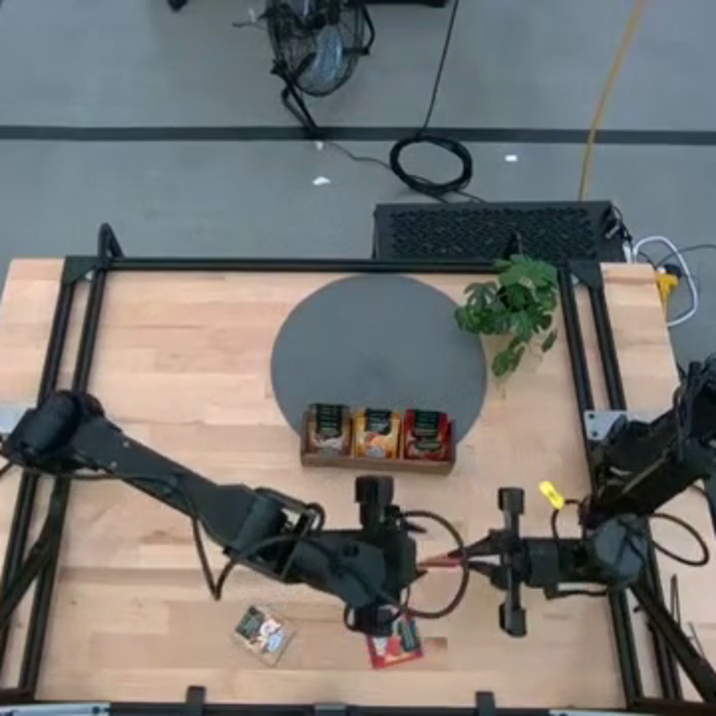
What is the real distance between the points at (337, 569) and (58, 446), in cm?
33.0
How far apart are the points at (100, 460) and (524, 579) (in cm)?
52.2
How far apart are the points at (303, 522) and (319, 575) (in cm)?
6.4
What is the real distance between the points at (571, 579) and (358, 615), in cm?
27.3
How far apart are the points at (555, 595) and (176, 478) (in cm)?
44.4
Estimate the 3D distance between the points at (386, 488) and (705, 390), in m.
0.36
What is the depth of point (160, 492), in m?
0.64
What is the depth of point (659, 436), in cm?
82.3
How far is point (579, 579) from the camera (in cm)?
78.0
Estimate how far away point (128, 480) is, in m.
0.64
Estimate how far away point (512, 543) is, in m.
0.78
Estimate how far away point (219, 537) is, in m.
0.63
